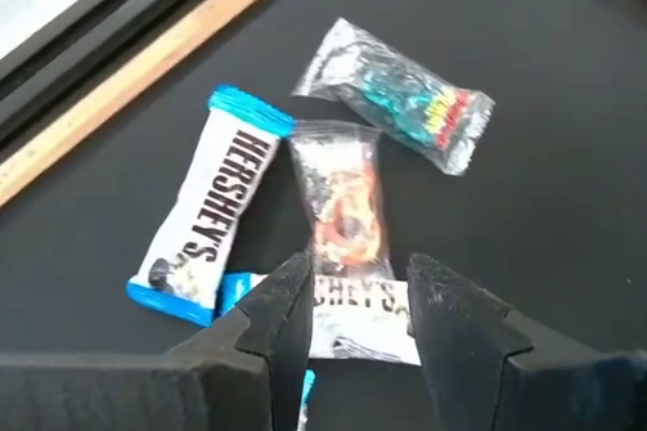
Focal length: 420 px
Pointing the fingers straight at the wrapper near (431, 113) calls for a shift of 3.2 cm to the right and 3.2 cm up.
Moving straight along its axis, the tool tip reaches the level of the wrapper near (431, 113) after 7.4 cm.
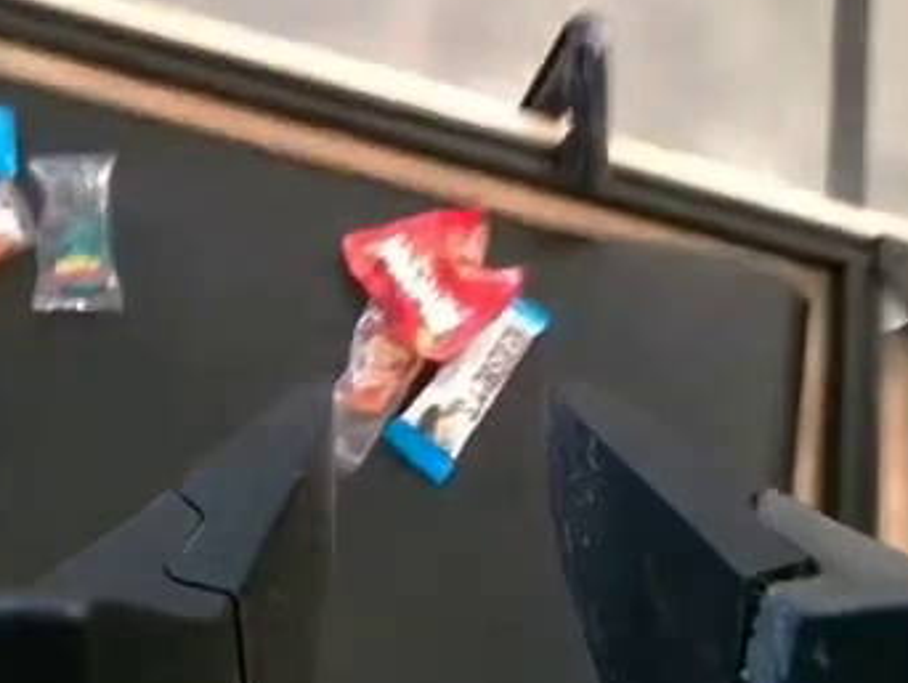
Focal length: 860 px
Moving straight along its axis, the tool tip reaches the level of the blue-edged packet near (434, 429) after 23.4 cm.
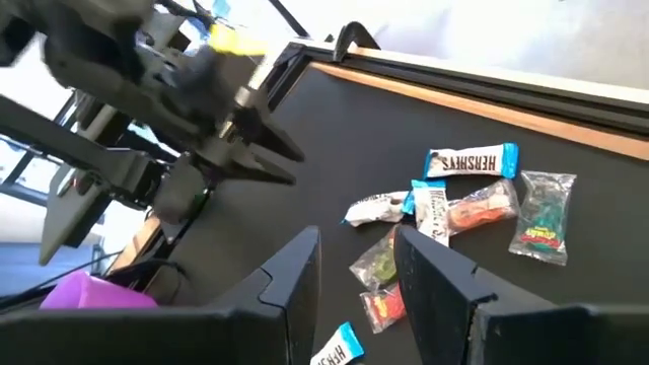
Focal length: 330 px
Moving straight along its axis, the tool tip reaches the level of the blue-edged packet near (492, 160) after 19.7 cm.
